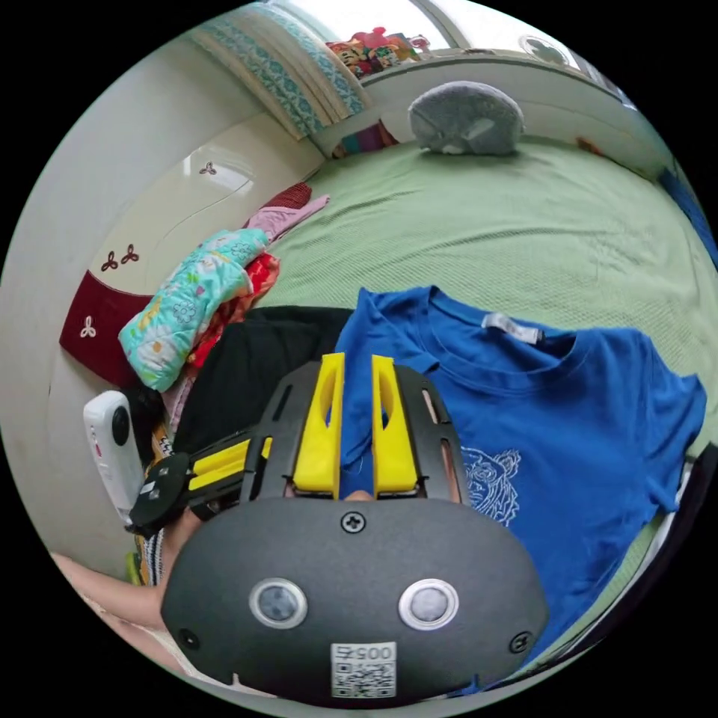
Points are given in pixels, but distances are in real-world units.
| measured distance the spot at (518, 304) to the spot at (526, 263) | 8.4 cm. |
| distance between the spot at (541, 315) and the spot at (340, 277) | 33.7 cm. |
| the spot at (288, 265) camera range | 53.6 cm. |
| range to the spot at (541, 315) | 18.9 cm. |
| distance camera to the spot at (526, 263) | 22.3 cm. |
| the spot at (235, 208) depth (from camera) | 69.8 cm. |
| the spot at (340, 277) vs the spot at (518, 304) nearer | The spot at (518, 304). |
